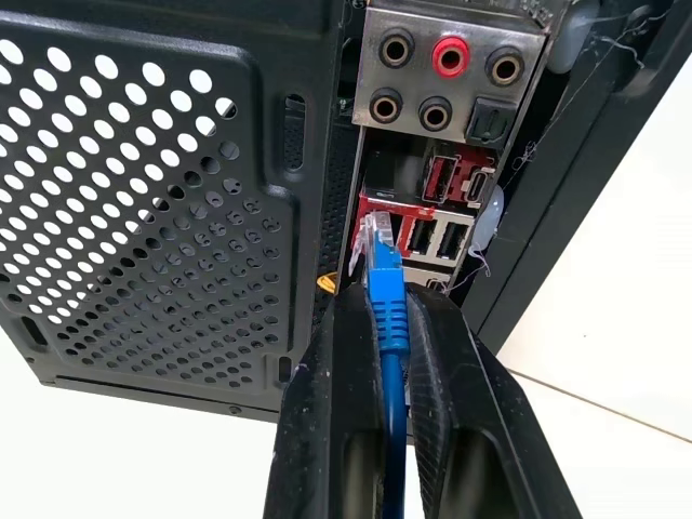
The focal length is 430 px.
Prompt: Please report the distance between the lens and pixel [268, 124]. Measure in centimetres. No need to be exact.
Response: 11

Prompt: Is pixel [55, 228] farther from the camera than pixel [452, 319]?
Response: yes

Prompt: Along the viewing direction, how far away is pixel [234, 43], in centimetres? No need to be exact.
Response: 9

